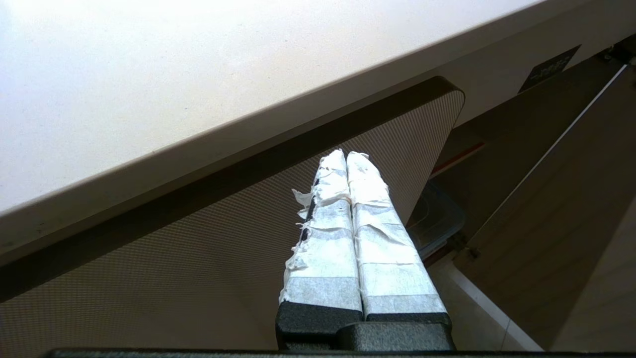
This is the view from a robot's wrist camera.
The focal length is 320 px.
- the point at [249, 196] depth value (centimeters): 14
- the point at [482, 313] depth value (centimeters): 94
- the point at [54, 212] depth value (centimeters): 10
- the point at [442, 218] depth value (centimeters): 80
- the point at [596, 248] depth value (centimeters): 59
